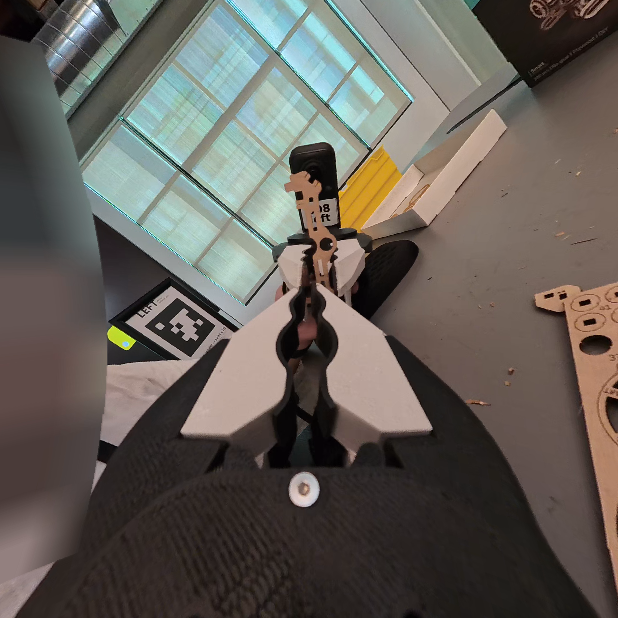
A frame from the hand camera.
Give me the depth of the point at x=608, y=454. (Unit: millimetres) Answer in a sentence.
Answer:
The range from the camera to the point at x=608, y=454 is 89 millimetres.
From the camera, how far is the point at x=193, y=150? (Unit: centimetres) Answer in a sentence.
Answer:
The camera sees the point at x=193, y=150 at a depth of 263.8 centimetres.
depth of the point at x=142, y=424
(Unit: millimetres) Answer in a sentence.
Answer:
The point at x=142, y=424 has a depth from the camera of 66 millimetres.
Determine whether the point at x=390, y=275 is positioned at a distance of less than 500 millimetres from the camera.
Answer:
yes
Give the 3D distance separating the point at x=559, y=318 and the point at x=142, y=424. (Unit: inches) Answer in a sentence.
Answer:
Taking depth into account, the point at x=559, y=318 and the point at x=142, y=424 are 7.4 inches apart.
